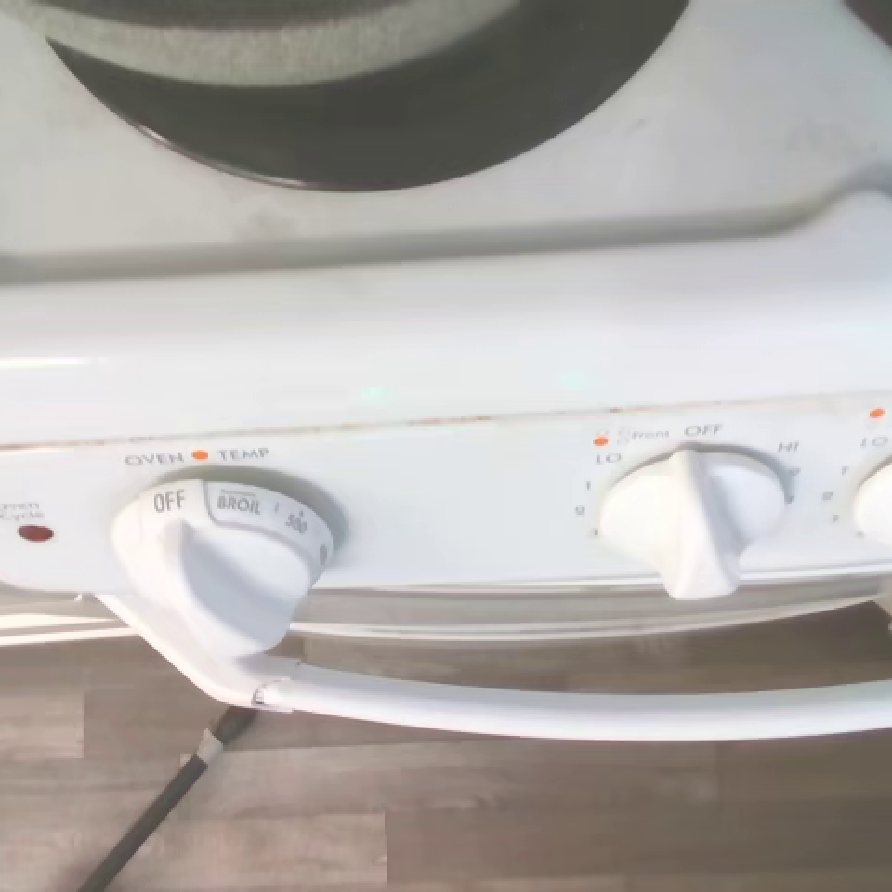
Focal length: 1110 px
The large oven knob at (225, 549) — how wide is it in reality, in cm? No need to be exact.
5 centimetres
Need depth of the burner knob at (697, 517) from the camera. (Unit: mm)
286 millimetres
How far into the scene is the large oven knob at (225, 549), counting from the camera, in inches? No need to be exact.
12 inches
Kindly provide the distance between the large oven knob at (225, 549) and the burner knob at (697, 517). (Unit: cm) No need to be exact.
12 centimetres
